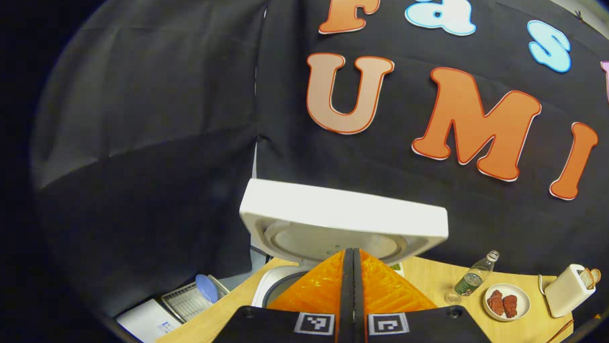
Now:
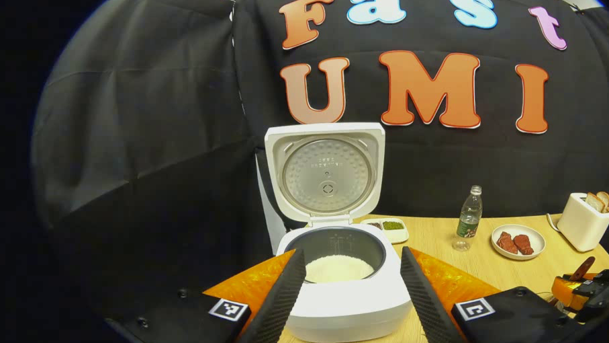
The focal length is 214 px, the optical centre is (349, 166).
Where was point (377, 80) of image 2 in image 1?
[420, 97]
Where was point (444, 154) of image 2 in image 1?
[467, 200]
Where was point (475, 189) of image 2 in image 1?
[492, 255]
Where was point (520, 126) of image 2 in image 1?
[553, 188]
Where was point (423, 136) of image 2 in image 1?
[452, 177]
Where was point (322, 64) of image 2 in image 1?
[360, 61]
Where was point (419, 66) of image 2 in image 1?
[475, 95]
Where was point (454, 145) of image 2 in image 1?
[482, 194]
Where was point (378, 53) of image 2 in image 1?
[431, 66]
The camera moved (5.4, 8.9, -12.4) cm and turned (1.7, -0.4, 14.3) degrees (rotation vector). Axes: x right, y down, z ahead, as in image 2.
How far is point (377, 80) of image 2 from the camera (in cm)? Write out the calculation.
Match in image 1: (420, 97)
Lens distortion: too large to triangulate
Depth by eye ≈ 72.8 cm
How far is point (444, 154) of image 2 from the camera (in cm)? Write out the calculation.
Match in image 1: (467, 200)
Lens distortion: too large to triangulate
Depth by eye ≈ 70.7 cm
